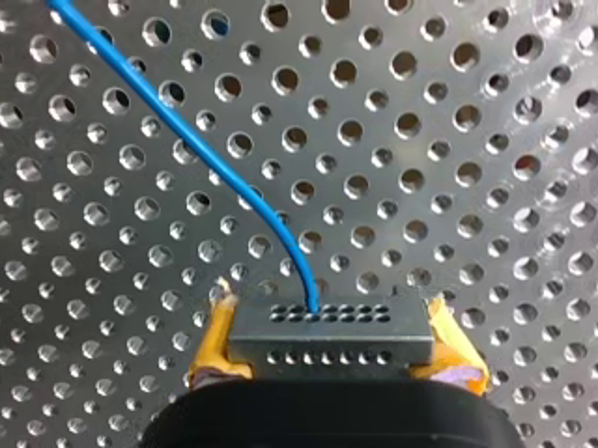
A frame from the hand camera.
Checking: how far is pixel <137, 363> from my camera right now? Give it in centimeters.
The depth is 24.5 centimeters.
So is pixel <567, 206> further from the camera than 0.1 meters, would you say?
yes
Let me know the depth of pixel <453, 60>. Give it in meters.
It's 0.188 meters away.
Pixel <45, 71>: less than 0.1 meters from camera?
no
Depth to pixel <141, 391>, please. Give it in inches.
Somewhere near 9.9 inches.
